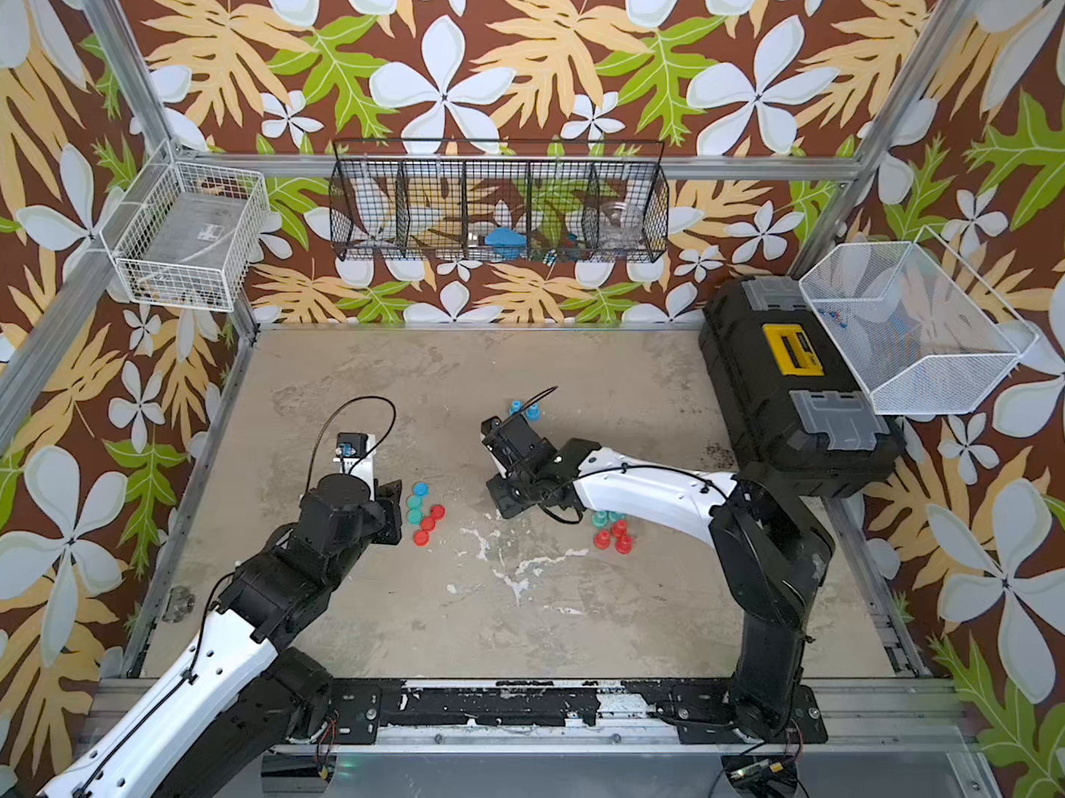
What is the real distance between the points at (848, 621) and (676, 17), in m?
0.94
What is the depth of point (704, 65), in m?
0.84
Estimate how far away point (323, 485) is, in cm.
57.4
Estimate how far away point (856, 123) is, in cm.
91.5
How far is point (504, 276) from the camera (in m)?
1.17
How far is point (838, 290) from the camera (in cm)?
104.5
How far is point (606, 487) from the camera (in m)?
0.61
